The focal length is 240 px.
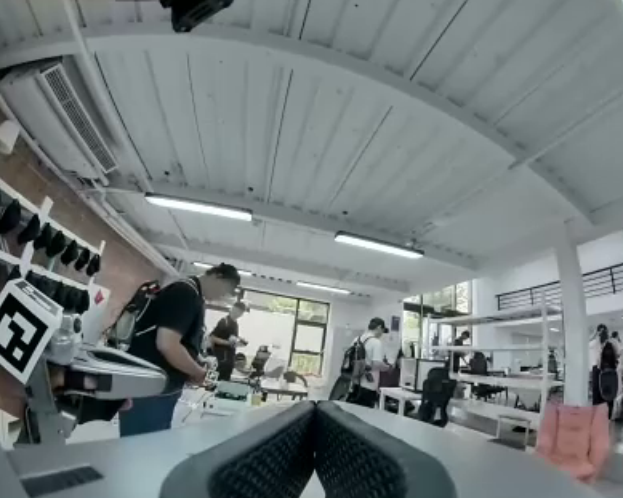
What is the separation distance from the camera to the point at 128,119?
1922 mm

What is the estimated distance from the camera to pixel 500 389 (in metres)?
3.437

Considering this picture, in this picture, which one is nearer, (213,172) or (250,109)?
(250,109)

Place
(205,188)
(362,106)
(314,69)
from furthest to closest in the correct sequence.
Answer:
(205,188) > (362,106) > (314,69)

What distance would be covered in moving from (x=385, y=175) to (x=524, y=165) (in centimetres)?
122.1

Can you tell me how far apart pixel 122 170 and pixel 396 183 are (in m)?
3.330

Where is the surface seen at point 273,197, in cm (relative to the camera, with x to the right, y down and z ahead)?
(-47.6, -64.2, 301.9)

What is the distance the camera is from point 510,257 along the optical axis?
2932 mm

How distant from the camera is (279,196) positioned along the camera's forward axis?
295.5 centimetres

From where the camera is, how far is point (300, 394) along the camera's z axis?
2.794 m

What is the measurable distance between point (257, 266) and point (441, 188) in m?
3.688

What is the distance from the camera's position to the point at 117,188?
2721 millimetres

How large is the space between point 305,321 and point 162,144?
431.0cm

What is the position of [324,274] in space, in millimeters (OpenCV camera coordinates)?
(260, 515, 4902)

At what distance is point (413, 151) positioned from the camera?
6.415 ft

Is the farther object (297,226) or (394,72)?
(297,226)

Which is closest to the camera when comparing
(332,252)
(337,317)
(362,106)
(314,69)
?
(314,69)

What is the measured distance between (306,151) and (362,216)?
1249mm

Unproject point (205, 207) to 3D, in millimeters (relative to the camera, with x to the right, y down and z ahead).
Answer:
(-1161, -478, 2586)

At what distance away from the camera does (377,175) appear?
233.9 centimetres

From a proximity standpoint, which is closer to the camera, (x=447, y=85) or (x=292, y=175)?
(x=447, y=85)

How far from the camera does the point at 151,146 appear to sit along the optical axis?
2298 mm

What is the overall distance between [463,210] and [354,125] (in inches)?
61.43
